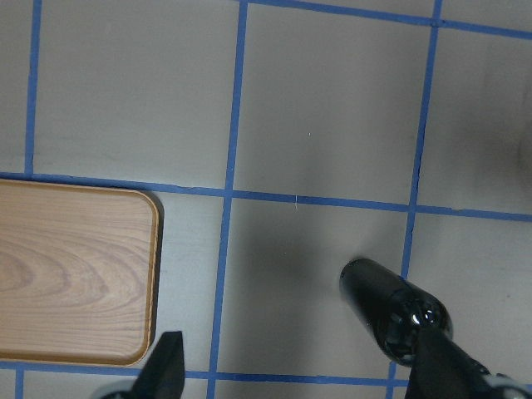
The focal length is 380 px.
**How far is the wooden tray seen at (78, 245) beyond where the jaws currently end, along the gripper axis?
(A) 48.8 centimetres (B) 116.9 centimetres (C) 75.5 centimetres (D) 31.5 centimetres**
(D)

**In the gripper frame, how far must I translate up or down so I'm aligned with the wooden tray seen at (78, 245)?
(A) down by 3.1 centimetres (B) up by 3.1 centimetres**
(A)

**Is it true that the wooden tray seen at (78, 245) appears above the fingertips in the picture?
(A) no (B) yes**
(B)

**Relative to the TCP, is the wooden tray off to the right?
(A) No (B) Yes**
(A)

